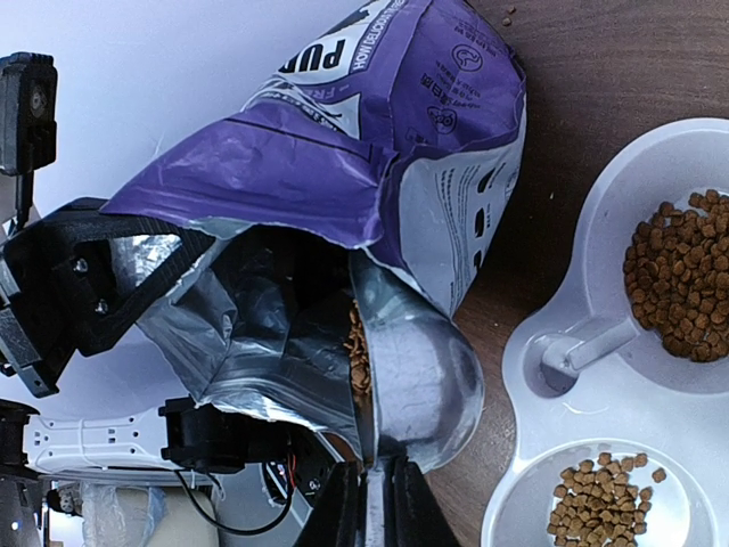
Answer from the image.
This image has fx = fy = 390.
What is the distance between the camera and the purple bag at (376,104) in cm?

17.1 centimetres

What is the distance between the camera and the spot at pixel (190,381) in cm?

18.0 centimetres

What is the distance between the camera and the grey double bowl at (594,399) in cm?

15.6 centimetres

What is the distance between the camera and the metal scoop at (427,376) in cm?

9.4 centimetres

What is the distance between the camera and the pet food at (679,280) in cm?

16.0 centimetres

